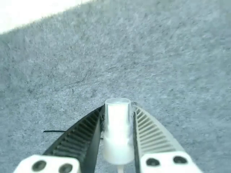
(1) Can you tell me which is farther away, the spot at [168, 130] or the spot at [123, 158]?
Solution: The spot at [168, 130] sits farther back.
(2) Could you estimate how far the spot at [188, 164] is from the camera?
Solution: Its depth is about 0.07 meters.
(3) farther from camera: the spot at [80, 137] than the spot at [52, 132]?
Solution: No.
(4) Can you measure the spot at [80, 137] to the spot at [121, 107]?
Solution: roughly 0.04 meters
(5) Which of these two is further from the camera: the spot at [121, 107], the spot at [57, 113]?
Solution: It would be the spot at [57, 113].
